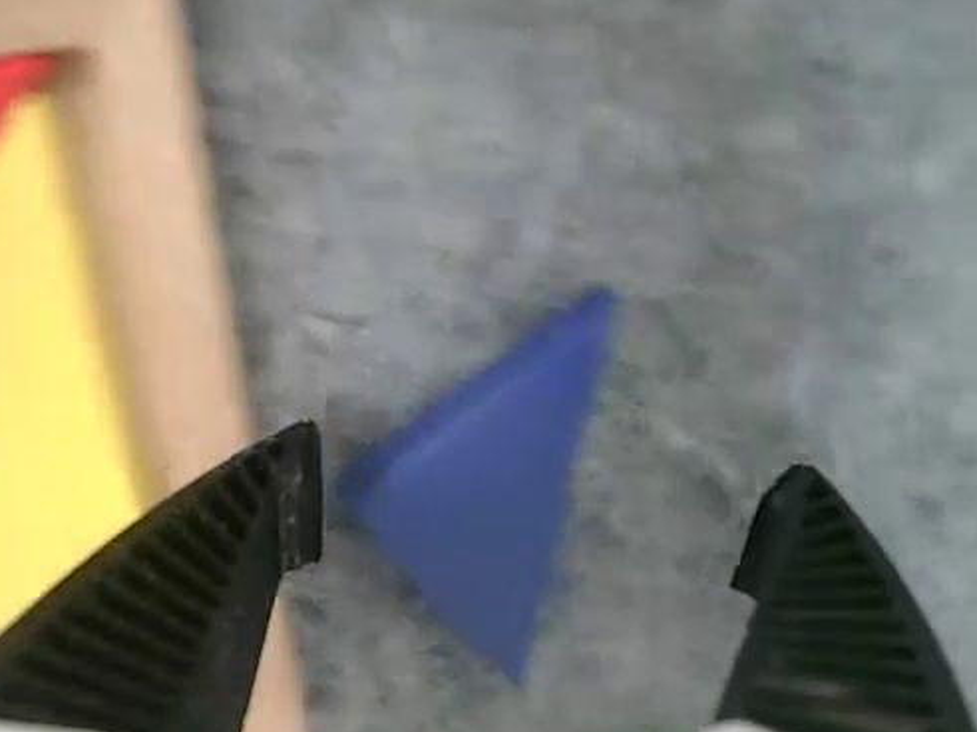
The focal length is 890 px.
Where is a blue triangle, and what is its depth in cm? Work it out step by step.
Location: (462, 498)
Edge pixels: (386, 441), (567, 487)
Size in pixels = √((567 − 386)² + (487 − 441)²) = 187 px
True size ≈ 2.9 cm
Depth = focal length × true size ÷ size in pixels = 890 × 2.9 ÷ 187 = 13.8 cm
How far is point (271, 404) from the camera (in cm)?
13.0
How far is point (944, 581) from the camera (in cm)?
15.7
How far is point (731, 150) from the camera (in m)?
0.125
